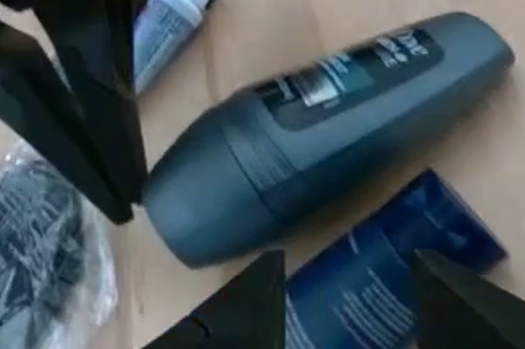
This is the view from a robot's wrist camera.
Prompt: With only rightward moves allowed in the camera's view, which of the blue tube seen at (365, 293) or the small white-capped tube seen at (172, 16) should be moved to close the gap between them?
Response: the small white-capped tube

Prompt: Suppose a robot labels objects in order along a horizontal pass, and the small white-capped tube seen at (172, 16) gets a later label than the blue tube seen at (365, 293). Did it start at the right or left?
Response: right

